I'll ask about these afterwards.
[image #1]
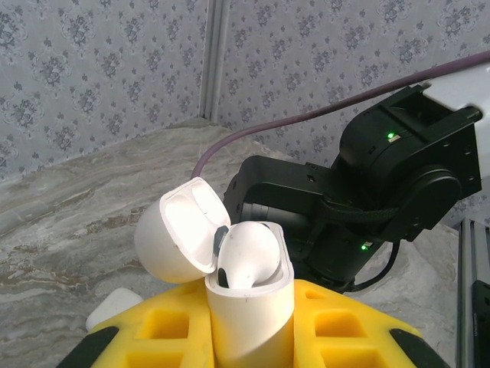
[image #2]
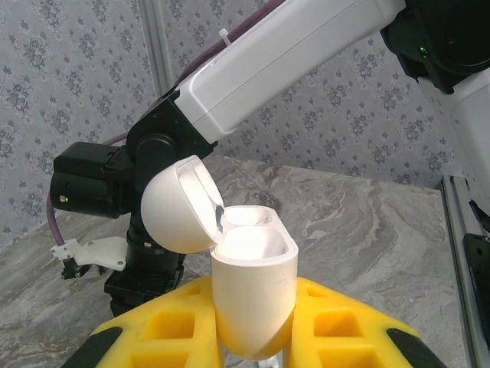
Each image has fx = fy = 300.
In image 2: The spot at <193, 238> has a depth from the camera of 6.6 centimetres.
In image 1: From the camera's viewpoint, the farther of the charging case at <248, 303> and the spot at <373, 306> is the spot at <373, 306>.
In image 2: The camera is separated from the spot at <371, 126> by 68.5 centimetres.
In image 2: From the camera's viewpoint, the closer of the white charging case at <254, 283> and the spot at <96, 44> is the white charging case at <254, 283>.
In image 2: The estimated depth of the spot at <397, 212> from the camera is 56.1 centimetres.
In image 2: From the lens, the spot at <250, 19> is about 23.3 centimetres away.
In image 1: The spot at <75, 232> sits 44.2 centimetres from the camera.
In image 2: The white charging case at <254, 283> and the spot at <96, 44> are 76.1 centimetres apart.
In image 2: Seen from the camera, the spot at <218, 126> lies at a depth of 25.1 centimetres.
